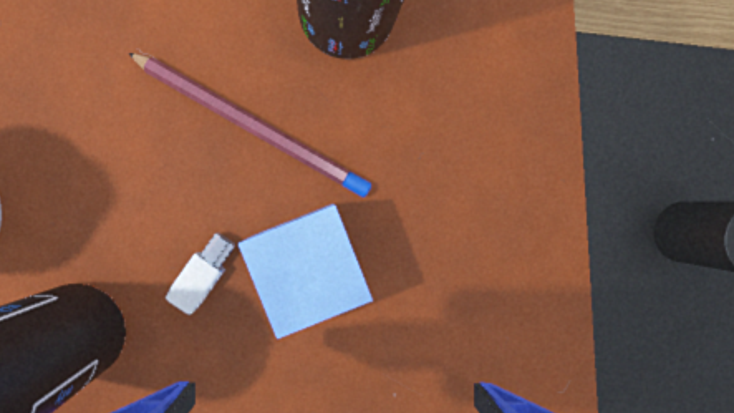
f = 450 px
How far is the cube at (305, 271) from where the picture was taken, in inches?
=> 8.1 in
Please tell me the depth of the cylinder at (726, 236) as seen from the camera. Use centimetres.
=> 22.8 cm
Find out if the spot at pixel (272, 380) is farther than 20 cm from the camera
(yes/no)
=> yes
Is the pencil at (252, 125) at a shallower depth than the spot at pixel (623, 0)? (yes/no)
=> yes
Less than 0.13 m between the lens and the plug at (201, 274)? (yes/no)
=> no
